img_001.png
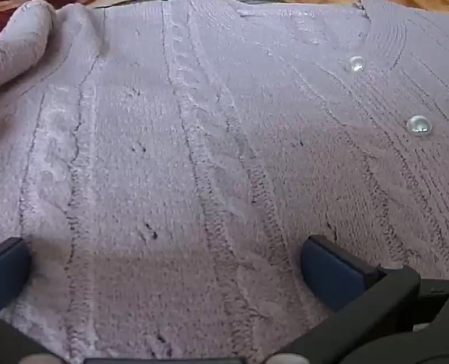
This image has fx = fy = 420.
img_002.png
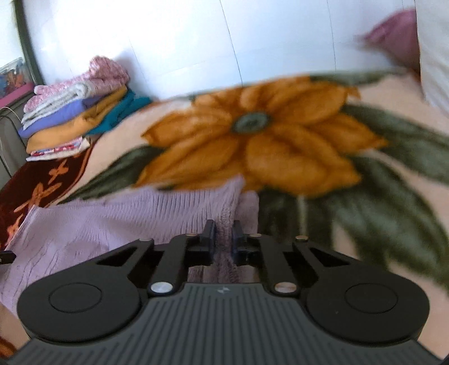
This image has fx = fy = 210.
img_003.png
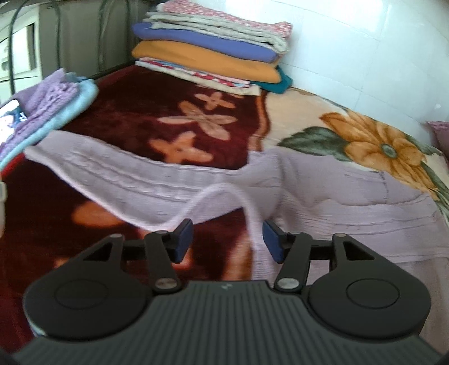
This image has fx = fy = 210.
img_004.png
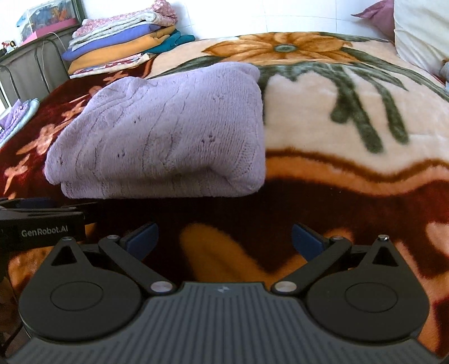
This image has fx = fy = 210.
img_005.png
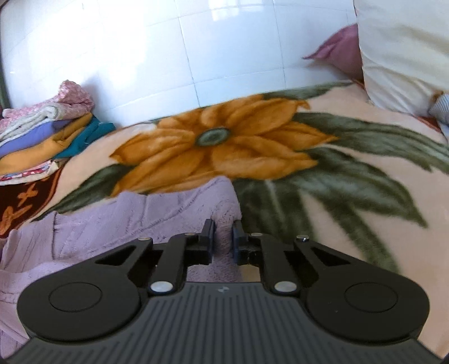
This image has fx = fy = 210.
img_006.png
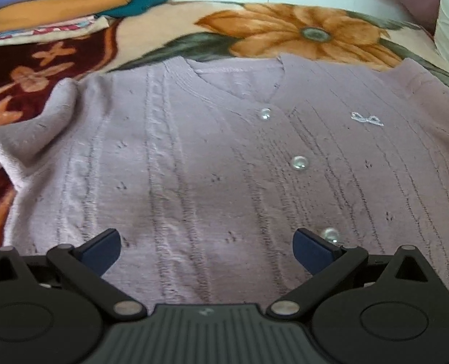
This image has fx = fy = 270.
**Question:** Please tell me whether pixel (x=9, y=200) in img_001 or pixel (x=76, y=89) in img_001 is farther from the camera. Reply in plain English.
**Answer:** Looking at pixel (x=9, y=200) in img_001 and pixel (x=76, y=89) in img_001, the one further back is pixel (x=76, y=89) in img_001.

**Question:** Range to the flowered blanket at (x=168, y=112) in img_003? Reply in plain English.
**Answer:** The range from the camera to the flowered blanket at (x=168, y=112) in img_003 is 16.0 in.

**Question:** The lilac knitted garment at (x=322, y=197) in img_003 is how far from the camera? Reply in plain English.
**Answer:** The distance between the camera and the lilac knitted garment at (x=322, y=197) in img_003 comes out to 11.7 in.

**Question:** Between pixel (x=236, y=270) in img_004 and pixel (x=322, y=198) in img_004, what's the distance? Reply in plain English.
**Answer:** Taking depth into account, pixel (x=236, y=270) in img_004 and pixel (x=322, y=198) in img_004 are 3.8 in apart.

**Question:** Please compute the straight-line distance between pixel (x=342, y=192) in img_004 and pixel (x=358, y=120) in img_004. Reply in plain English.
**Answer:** The straight-line distance between pixel (x=342, y=192) in img_004 and pixel (x=358, y=120) in img_004 is 4.4 in.

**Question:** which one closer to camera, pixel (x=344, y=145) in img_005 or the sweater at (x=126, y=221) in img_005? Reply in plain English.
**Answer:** Comparing how far pixel (x=344, y=145) in img_005 and the sweater at (x=126, y=221) in img_005 are from the camera, the nearer is the sweater at (x=126, y=221) in img_005.

